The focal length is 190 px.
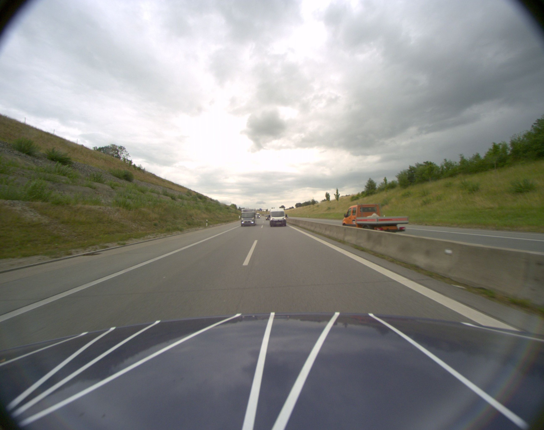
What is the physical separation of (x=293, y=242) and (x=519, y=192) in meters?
24.3

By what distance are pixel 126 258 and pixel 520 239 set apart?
20305 millimetres

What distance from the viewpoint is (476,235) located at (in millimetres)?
13028

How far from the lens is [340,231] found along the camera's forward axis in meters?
10.9

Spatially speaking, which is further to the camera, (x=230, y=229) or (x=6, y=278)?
(x=230, y=229)

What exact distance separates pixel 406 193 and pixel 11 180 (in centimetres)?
5326

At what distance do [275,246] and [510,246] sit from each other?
10998 millimetres

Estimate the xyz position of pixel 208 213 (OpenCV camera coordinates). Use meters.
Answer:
(-14.09, -0.71, 41.95)

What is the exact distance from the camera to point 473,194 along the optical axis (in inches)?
937

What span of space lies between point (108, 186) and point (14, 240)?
2281cm

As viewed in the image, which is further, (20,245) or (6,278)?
(20,245)

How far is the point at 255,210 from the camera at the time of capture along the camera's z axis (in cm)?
2973

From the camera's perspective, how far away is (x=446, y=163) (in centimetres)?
3662

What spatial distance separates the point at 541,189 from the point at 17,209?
39947mm

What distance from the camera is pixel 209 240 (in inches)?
524

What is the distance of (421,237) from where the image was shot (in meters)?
8.85

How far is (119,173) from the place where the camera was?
3676 centimetres

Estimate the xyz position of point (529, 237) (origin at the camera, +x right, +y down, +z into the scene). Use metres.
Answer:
(14.85, 1.20, 11.06)

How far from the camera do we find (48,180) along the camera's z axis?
17776 mm

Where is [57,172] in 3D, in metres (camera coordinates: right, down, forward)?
(-24.01, -4.98, 21.28)

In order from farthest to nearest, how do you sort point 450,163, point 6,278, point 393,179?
point 393,179 > point 450,163 > point 6,278

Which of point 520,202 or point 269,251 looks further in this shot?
point 520,202

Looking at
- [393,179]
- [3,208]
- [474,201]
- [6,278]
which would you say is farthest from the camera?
[393,179]
